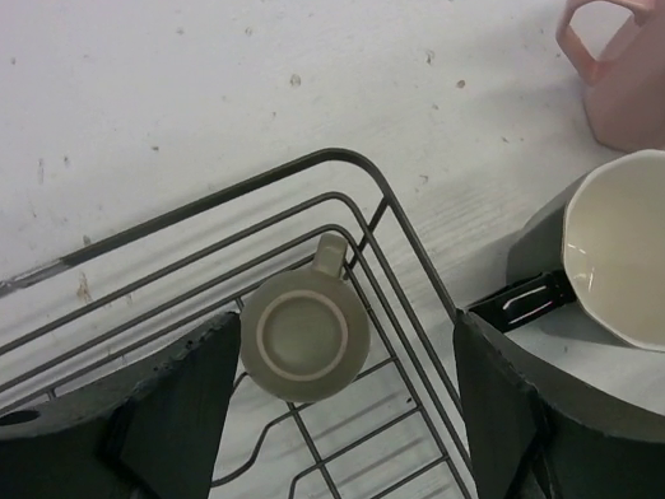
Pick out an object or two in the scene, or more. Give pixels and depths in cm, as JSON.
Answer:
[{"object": "olive mug", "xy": [303, 337], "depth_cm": 21.8}]

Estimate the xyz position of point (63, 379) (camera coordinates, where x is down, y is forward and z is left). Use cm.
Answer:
(7.5, 29.3, 15.4)

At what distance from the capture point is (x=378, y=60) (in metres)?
0.326

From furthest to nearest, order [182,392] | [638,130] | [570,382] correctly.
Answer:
[638,130] > [182,392] > [570,382]

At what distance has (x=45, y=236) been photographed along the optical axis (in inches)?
12.20

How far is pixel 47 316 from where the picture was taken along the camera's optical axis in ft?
0.989

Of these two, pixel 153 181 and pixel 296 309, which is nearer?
pixel 296 309

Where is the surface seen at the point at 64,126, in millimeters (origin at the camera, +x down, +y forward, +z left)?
(-76, 322, 167)

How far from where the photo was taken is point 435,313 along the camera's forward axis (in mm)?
296

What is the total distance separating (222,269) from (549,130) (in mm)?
226

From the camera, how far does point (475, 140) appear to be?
0.315 metres

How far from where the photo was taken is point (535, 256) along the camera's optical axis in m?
0.224

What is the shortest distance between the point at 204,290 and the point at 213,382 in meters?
0.157

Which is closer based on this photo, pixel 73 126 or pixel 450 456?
pixel 450 456

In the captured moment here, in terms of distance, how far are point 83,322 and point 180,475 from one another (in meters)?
0.222

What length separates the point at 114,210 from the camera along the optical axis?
0.312 metres

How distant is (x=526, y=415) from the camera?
0.073 metres

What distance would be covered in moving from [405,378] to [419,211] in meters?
0.102
